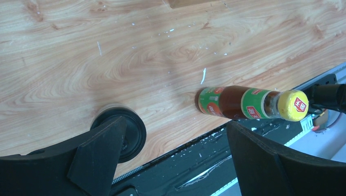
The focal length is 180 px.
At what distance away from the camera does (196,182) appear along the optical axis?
0.35 m

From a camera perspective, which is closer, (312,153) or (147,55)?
(147,55)

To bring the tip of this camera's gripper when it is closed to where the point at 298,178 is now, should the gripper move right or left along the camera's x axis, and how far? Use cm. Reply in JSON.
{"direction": "right", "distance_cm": 4.2}

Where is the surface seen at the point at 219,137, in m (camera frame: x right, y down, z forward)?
(0.092, 0.079, 0.373)

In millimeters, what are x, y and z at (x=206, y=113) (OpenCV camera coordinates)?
(56, 26, 328)

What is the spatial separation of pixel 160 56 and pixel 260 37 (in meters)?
0.25

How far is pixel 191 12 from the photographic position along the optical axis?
340 millimetres

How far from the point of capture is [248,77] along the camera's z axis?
395 millimetres

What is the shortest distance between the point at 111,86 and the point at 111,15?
4.59 inches

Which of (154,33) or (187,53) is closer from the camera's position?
(154,33)

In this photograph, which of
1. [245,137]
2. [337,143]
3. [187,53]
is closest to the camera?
[245,137]

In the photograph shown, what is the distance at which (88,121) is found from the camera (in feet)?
0.92

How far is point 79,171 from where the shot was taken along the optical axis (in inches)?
3.18

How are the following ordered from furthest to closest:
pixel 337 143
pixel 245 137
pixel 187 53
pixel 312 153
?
pixel 337 143, pixel 312 153, pixel 187 53, pixel 245 137

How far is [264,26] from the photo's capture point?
41.0 centimetres

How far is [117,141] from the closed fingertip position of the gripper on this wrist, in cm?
4.9

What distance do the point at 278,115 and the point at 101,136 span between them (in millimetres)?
175

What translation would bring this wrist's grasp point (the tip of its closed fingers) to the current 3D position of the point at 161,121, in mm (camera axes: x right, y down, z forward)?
(-26, 21, 176)

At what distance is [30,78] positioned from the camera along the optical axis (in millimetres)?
251

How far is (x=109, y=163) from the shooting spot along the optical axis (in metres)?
0.12

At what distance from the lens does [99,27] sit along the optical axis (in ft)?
0.93

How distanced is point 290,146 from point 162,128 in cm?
35.5

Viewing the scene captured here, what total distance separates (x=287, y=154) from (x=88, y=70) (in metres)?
0.28

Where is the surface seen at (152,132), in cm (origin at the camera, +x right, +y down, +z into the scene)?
(-4.3, 5.8, 31.9)

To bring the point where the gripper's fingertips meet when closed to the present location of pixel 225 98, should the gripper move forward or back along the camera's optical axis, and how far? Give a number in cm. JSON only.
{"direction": "forward", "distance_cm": 11.0}

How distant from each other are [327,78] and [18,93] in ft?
2.29

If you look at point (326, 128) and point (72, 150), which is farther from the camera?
point (326, 128)
